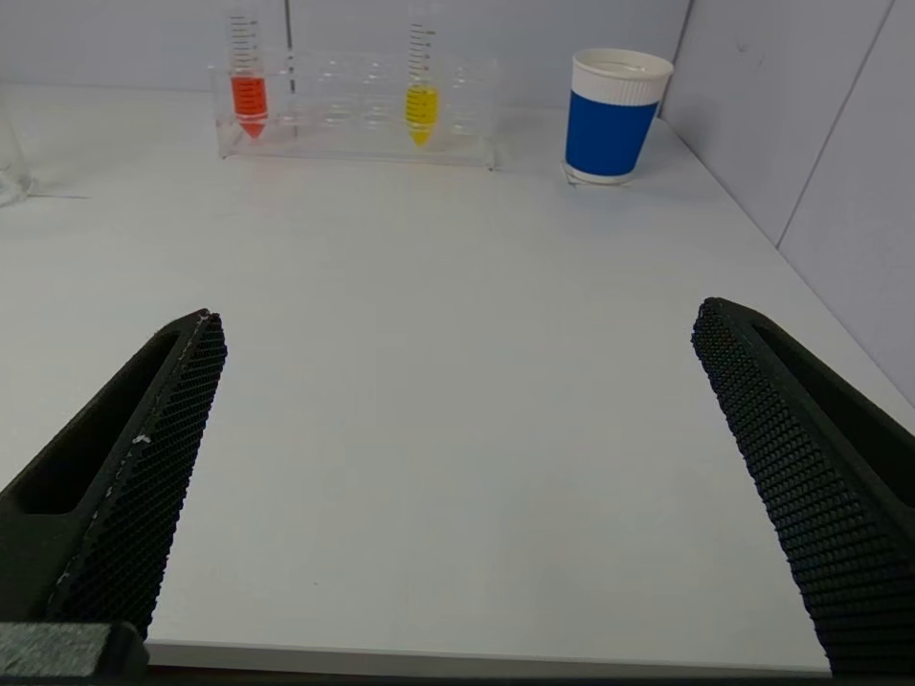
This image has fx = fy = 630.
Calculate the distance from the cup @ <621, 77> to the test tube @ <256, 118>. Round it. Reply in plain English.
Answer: My estimate is 0.29 metres.
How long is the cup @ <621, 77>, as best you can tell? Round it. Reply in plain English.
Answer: 0.11 metres end to end.
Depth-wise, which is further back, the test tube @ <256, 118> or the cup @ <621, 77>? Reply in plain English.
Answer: The test tube sits farther back.
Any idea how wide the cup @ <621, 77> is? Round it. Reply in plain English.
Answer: I'd estimate 0.06 metres.
